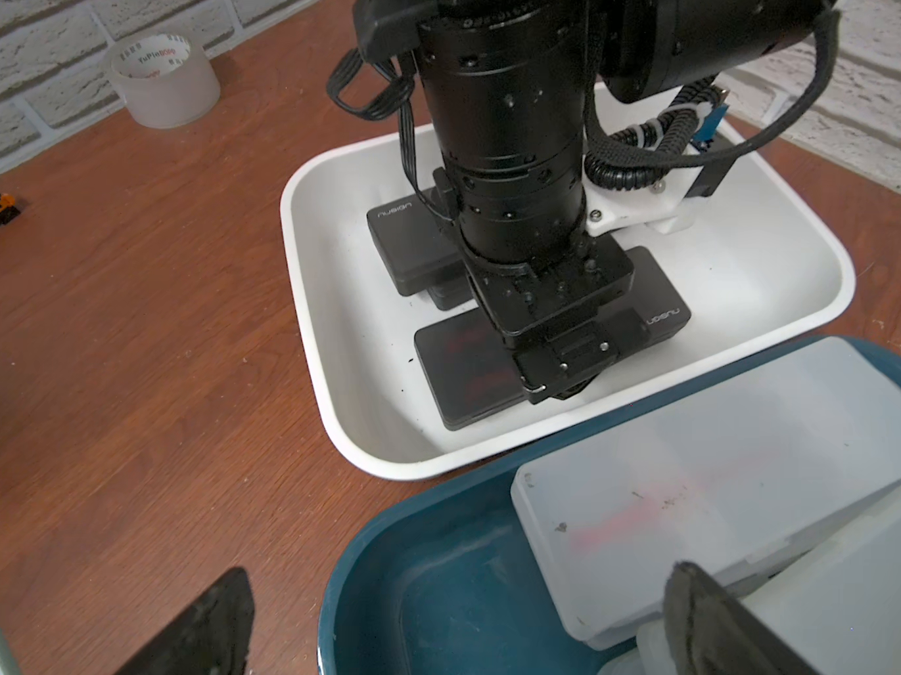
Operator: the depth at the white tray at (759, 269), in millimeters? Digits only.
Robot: 340
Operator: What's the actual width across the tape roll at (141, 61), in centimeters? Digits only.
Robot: 9.2
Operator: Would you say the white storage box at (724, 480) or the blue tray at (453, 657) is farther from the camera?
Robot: blue tray
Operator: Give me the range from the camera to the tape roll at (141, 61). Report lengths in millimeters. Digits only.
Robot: 481
